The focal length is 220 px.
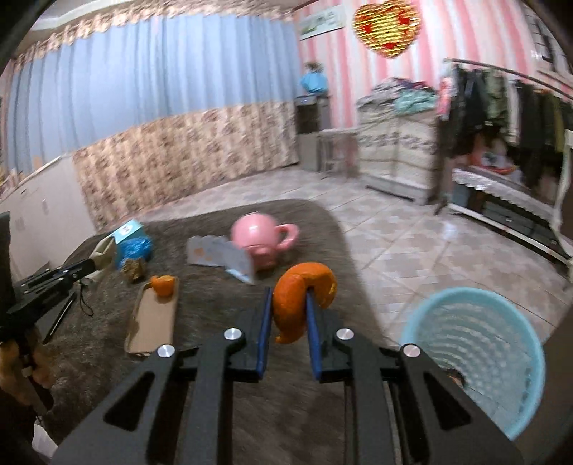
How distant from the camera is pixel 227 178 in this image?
2.69m

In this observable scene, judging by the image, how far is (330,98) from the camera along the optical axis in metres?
2.47

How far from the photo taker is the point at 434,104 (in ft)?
4.07

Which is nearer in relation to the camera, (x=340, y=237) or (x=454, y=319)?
(x=454, y=319)

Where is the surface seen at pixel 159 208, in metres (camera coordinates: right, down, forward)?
(-1.458, -0.298, 2.188)

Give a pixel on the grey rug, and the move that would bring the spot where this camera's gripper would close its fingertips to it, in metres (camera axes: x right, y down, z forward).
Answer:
(209, 310), offset (-0.109, 0.067, 0.147)

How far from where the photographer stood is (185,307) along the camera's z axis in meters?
0.28

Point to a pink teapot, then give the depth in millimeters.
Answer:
[263, 236], 329 millimeters

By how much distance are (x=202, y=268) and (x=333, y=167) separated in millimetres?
2579

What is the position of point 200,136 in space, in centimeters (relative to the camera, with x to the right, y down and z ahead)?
(-102.0, -114.6, 224.6)

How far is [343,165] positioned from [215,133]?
160.1 centimetres

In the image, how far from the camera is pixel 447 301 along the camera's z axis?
254 mm

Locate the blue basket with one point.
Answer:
[476,354]

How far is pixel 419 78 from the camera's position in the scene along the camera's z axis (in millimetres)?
1508

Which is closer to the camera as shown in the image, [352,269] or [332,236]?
[352,269]

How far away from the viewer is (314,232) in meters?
0.42

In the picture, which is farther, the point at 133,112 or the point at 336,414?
the point at 133,112

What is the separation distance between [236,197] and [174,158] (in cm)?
89.5

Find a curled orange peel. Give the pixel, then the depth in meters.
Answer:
[303,293], 0.108 meters

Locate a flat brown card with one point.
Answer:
(154, 322)

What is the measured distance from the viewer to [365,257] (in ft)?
3.86

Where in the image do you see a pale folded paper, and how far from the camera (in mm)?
[222,256], 351 mm

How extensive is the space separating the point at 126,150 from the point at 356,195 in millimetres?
2405
